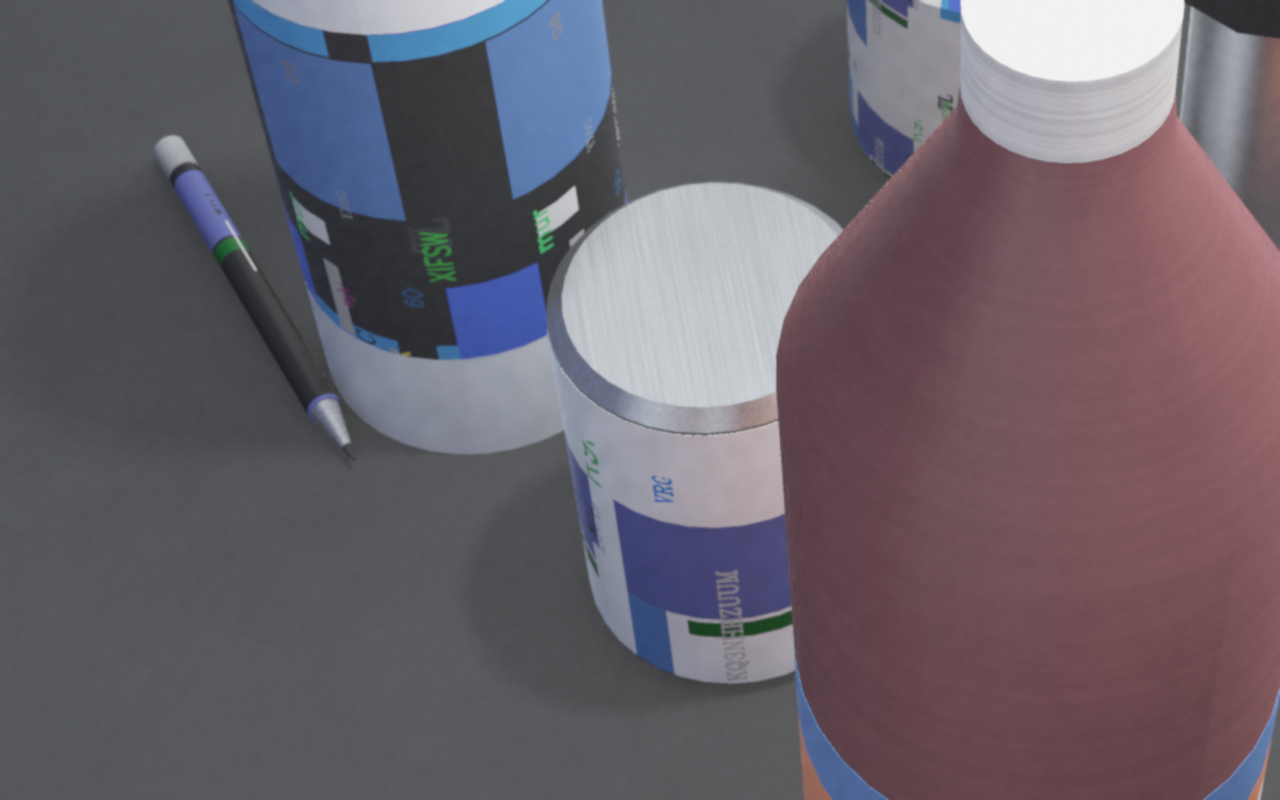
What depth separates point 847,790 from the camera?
1.594 feet

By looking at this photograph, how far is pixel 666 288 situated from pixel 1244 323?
0.23 m

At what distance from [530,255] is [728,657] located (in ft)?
0.36

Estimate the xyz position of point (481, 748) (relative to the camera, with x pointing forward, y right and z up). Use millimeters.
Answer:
(668, -39, -86)

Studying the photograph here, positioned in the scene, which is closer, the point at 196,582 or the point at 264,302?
the point at 196,582

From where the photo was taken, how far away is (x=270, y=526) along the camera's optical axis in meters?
0.72

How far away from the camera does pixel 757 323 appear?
60.2 centimetres

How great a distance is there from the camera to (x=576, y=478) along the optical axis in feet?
2.11

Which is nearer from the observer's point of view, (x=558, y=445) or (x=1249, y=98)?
(x=1249, y=98)

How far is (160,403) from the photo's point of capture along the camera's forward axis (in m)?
0.74

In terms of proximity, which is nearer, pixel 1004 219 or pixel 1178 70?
pixel 1004 219

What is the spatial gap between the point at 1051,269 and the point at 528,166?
280 millimetres

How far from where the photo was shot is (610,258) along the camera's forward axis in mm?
617

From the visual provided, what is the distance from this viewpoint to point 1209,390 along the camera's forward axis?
1.304 ft

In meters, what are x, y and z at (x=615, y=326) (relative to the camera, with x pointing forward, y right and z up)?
(0.605, -0.005, 0.016)

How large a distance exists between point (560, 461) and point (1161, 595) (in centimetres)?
32.8

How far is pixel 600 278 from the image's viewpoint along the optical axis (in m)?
0.61
